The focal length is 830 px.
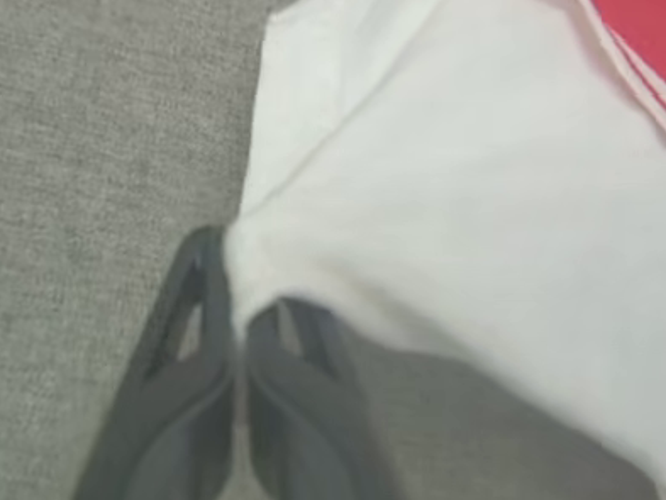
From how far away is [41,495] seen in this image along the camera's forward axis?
14.6 cm

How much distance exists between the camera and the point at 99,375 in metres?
0.157

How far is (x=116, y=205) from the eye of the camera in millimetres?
171

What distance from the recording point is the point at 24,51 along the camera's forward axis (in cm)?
17.8

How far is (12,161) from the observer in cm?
16.7

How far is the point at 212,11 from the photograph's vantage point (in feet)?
0.658

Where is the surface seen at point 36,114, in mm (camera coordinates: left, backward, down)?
(64, -173, -29)

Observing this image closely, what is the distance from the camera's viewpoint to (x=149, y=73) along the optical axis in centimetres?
18.6

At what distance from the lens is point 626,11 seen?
25.0 centimetres

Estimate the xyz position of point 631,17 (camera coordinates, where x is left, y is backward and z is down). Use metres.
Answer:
(-0.089, -0.249, -0.070)

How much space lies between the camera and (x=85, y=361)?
157mm

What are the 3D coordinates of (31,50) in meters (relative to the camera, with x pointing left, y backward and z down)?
(0.068, -0.179, -0.045)
